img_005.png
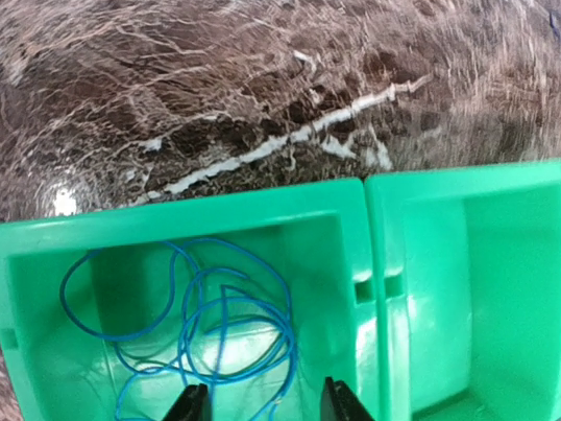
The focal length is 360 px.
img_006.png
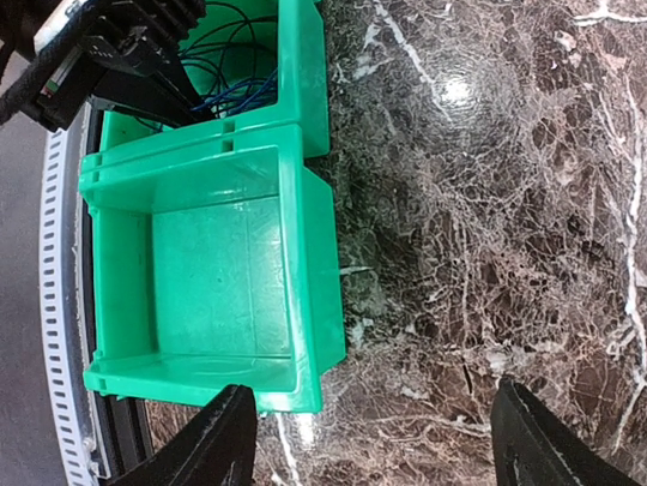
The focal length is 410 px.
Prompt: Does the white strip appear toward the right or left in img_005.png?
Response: right

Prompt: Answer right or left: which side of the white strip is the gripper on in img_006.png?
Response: right

